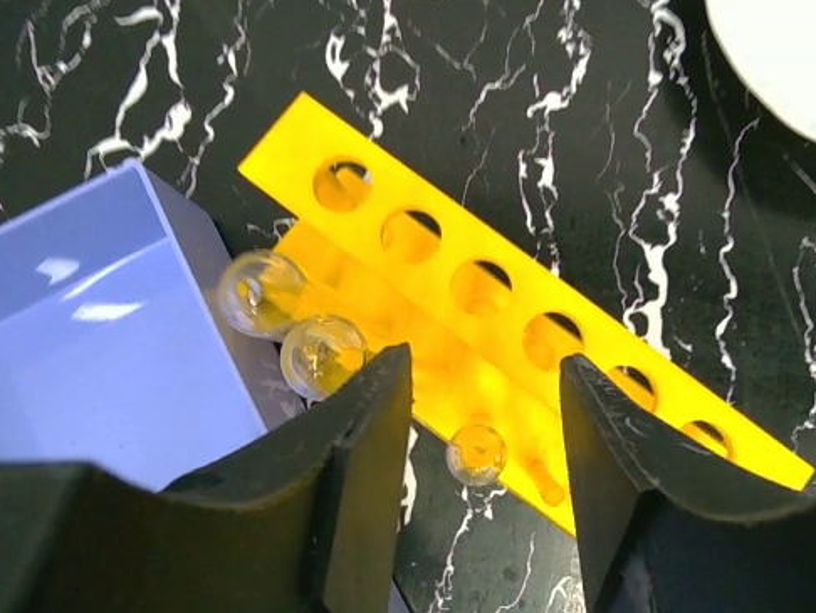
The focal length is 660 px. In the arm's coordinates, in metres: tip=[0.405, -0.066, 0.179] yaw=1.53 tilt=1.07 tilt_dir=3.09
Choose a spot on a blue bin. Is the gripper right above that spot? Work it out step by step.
Blue bin: pixel (98, 353)
Going straight down, the gripper lands at: (481, 396)
Offset right in the image ≈ -0.183 m
Offset up in the image ≈ 0.018 m
Image right, in the arm's axes = (cos(yaw), sin(yaw)) = (cos(1.53), sin(1.53)) = (0.041, 0.999)
Image up, in the arm's axes = (-sin(yaw), cos(yaw)) = (-0.999, 0.041)
Move = offset right · image right + offset up · image up = -0.183 · (0.041, 0.999) + 0.018 · (-0.999, 0.041) = (-0.025, -0.182) m
Target = tip + move = (0.405, -0.066) + (-0.025, -0.182) = (0.380, -0.248) m
Distance to move = √((-0.025)² + (-0.182)²) = 0.184 m
Lined up (within 0.02 m)? 0.184 ≥ 0.02, so no
